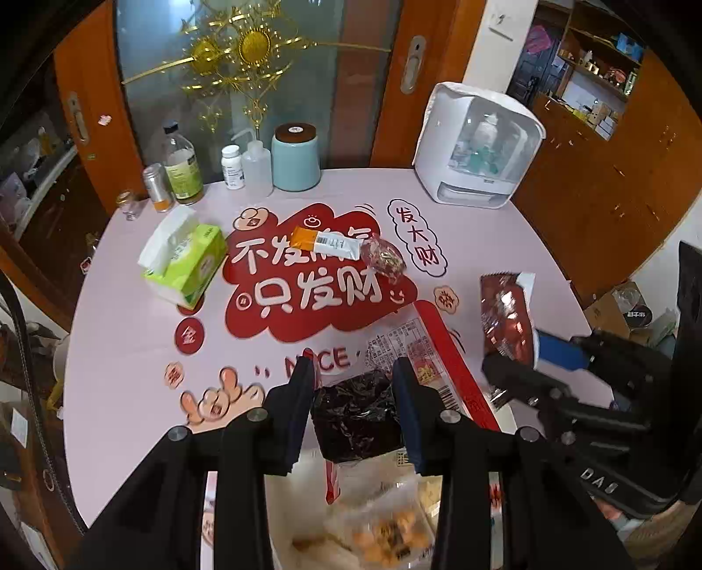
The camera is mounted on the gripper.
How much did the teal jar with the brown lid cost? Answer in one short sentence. I can't tell its price from the photo.
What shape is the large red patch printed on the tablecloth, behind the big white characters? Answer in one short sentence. It is shaped like a puffy cloud.
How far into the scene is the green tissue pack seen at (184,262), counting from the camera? Roughly 35.7 cm.
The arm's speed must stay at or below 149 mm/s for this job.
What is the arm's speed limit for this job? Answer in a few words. 149 mm/s
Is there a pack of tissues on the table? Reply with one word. Yes
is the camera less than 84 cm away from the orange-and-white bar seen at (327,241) Yes.
